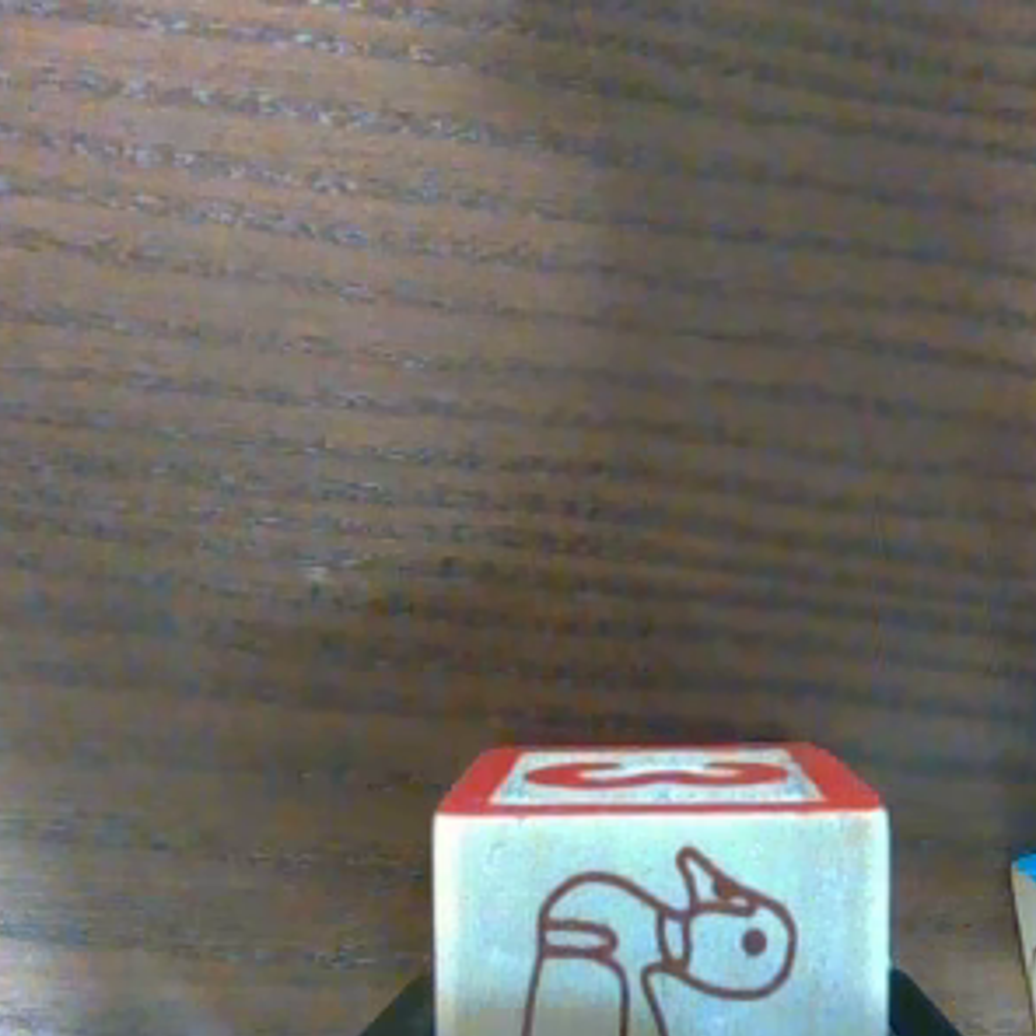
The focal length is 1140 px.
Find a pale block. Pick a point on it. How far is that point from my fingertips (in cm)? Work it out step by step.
Where the fingertips would meet: pixel (643, 1034), depth ≈ 9.5 cm
Pale block: pixel (659, 873), depth ≈ 7.5 cm
Forward = object depth - fingertip depth = 7.5 - 9.5 = -2.0 cm
Right of the fingertips ≈ 0.1 cm
Down from the fingertips ≈ -1.8 cm
Straight-line distance = √(forward² + right² + down²) = √((-2.0)² + 0.1² + (-1.8)²) = 2.7 cm
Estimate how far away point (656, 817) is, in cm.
7.6
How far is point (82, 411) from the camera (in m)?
0.10
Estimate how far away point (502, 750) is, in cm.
9.9
